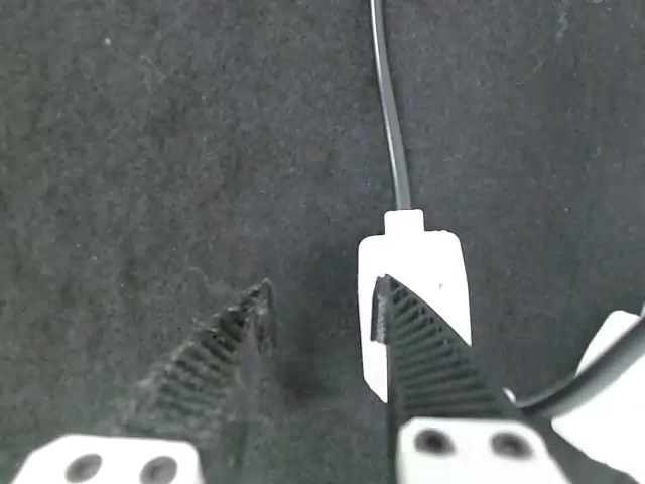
Estimate the distance from the camera to point (313, 210). In mm, please.
146 mm.
Who's closer to the camera, point (310, 98) or point (441, 446)?
Point (441, 446).
How far apart are point (222, 230) and point (635, 46) in real space, point to point in mm?
158 mm.
Find the depth of point (154, 306). In mm, please.
141 mm.
Point (313, 210) and point (310, 98): distance in mm?
35 mm.
